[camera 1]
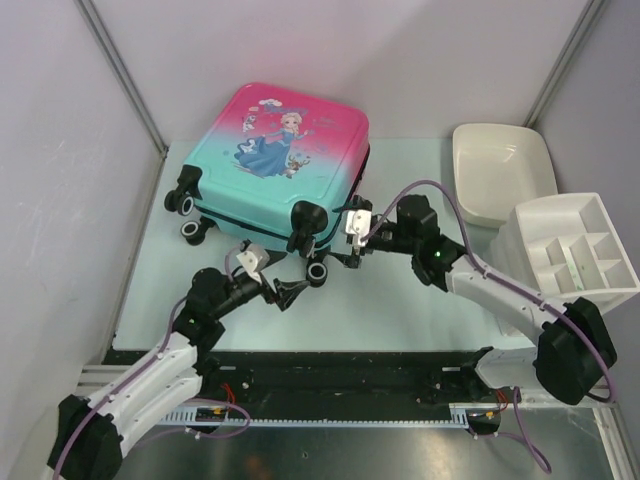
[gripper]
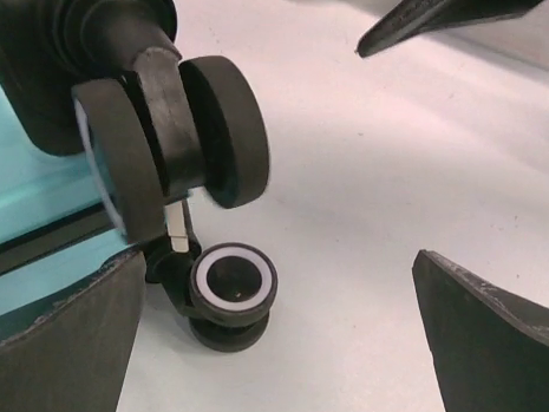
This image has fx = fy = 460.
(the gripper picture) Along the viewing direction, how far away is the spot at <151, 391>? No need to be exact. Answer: Approximately 11in.
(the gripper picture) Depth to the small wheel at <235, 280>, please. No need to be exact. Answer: Somewhere near 11in.
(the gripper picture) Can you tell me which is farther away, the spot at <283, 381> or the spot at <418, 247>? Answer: The more distant is the spot at <418, 247>.
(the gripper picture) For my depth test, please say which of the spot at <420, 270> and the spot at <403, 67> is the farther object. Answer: I think the spot at <403, 67>.
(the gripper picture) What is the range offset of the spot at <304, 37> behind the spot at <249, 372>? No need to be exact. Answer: I'd say 9in.
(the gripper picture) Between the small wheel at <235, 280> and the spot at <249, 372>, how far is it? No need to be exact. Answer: Somewhere around 2in.
